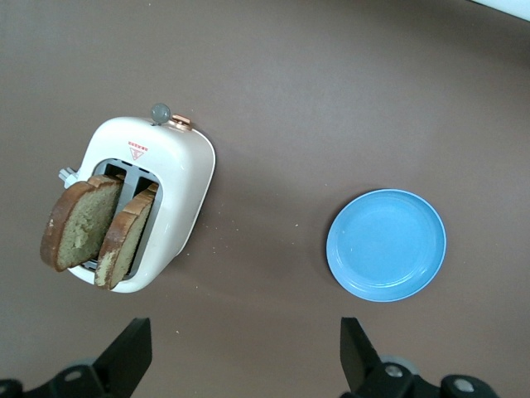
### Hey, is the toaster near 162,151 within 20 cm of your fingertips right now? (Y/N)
N

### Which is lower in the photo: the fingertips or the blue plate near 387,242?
the fingertips

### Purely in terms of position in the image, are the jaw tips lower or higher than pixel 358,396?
higher

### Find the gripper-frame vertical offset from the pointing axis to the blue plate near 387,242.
down: 4.1 cm

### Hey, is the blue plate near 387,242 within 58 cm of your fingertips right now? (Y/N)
Y

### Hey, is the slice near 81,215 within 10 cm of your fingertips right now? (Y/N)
N

